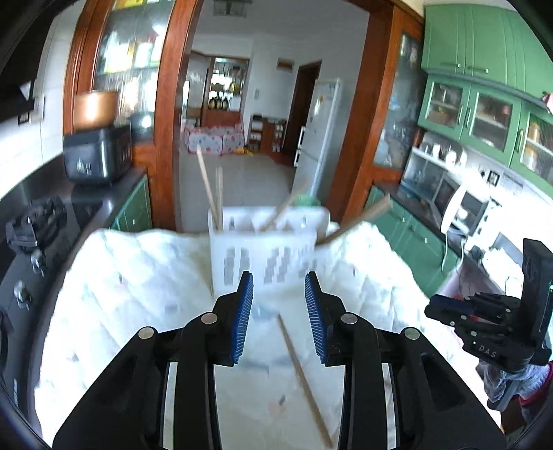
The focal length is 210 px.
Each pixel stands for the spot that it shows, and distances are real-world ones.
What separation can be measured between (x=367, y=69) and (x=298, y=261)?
4.566ft

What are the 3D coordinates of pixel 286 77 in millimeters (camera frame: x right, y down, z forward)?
(146, -2971, 3613)

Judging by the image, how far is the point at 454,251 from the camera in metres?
0.740

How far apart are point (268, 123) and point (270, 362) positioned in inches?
169.72

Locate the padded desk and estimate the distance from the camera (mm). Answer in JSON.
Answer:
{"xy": [138, 294], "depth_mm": 296}

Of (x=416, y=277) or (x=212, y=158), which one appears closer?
(x=416, y=277)

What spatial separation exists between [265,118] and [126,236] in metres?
4.110

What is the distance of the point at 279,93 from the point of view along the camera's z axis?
149.03 inches

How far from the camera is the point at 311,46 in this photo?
9.550ft

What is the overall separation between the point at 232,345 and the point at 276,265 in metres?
0.250

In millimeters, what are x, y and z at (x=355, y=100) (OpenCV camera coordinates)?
(522, -839, 1213)

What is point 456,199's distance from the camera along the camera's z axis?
2.301ft

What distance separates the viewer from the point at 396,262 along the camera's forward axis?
1.611 feet

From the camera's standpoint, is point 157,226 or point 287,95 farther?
point 287,95

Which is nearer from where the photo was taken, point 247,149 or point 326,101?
point 326,101

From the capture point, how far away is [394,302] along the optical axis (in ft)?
1.263

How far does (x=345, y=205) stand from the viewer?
4.605ft

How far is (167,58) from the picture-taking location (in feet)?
2.056
